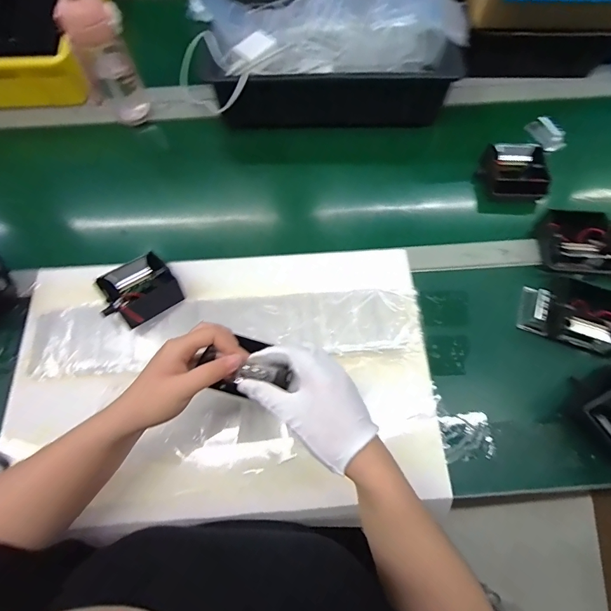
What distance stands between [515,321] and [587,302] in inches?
3.94

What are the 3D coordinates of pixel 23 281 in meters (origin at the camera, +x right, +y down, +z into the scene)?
(-0.389, -0.034, 0.513)

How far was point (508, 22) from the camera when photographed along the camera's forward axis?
593 mm

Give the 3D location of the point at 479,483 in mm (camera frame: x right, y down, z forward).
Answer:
(206, 212, 443)

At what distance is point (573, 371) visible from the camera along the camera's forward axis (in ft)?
1.604

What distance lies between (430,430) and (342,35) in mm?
597

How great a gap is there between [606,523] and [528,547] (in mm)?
165

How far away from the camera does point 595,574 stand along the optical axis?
68.1 centimetres

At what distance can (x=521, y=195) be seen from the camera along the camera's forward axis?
1.903ft

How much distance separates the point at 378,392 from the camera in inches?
18.66

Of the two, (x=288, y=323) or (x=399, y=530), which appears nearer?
(x=399, y=530)

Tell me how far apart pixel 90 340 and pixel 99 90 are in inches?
17.42

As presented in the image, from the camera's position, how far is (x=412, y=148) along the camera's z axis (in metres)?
0.705

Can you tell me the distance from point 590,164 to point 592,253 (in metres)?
0.605

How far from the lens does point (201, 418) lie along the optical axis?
1.509ft

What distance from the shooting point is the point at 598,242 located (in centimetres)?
53.1

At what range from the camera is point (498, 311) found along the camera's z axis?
52.4 cm

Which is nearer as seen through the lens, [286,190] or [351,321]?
[351,321]

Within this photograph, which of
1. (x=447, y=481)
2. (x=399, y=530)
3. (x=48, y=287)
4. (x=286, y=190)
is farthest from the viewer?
(x=286, y=190)

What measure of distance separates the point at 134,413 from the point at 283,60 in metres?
0.601

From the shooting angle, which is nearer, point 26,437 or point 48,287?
point 26,437

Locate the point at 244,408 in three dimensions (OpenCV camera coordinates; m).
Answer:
(-0.077, 0.131, 0.471)

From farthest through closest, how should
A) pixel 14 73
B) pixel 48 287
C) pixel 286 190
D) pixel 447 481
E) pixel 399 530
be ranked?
pixel 286 190, pixel 14 73, pixel 48 287, pixel 447 481, pixel 399 530
